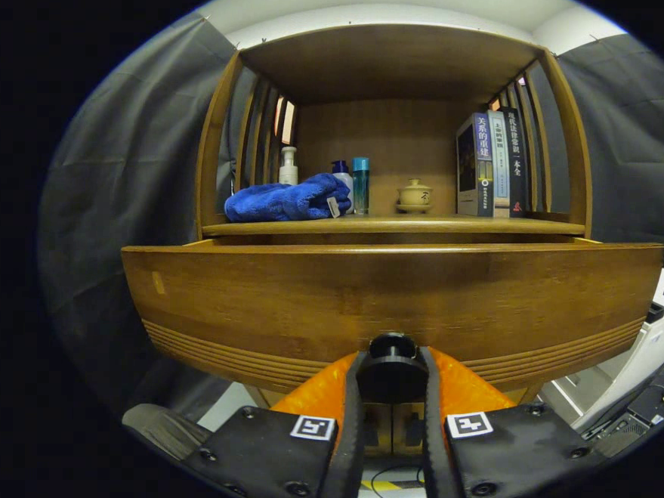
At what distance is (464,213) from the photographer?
19.80 inches

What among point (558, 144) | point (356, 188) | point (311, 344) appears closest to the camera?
point (311, 344)

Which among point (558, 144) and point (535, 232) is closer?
point (535, 232)

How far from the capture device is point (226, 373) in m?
0.184

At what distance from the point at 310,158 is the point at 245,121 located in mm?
285

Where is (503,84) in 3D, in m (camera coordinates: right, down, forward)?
(0.369, -0.473, 0.352)

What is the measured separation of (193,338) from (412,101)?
770mm

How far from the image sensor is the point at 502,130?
0.357 m

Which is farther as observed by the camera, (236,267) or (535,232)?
(535,232)

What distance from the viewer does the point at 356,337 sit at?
154mm

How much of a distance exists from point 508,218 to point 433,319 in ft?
1.012

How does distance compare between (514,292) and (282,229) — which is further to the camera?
(282,229)

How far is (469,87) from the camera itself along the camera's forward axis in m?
0.425

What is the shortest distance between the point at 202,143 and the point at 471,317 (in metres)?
0.448

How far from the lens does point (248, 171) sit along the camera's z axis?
47.2cm

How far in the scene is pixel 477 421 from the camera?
2.07 inches

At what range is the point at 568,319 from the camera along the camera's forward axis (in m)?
0.118

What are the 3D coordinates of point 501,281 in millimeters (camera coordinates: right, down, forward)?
(104, 24, 127)

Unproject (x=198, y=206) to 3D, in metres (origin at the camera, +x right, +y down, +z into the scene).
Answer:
(-0.220, -0.076, 0.351)

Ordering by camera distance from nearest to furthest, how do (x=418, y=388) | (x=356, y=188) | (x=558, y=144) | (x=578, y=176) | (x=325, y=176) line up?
(x=418, y=388) → (x=578, y=176) → (x=325, y=176) → (x=356, y=188) → (x=558, y=144)

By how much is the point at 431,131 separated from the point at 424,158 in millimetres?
98

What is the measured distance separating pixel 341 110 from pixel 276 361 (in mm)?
728

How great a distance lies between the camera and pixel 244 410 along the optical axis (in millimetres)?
74
